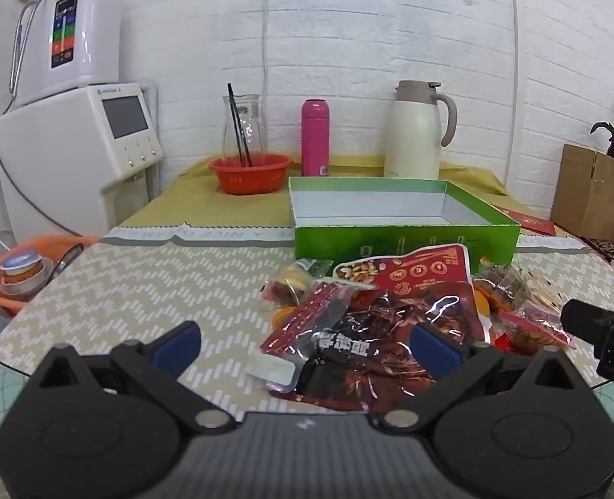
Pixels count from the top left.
Prompt: Judging from the image, how far is the open green box at <406, 235> from the red nut packet at <420, 270>? (in cm)
Response: 7.0 cm

Prompt: Depth of the dark red packet at <377, 348> from the viewer? (in cm)
Response: 21.2 cm

Prompt: How much is the distance from the surface at <348, 206> to the pink flask at <314, 137>? (in cm)
Response: 24.0 cm

Prompt: How far is it from the orange basket at <251, 172> over to the dark red packet at <377, 348>? (in cm)
Response: 49.1 cm

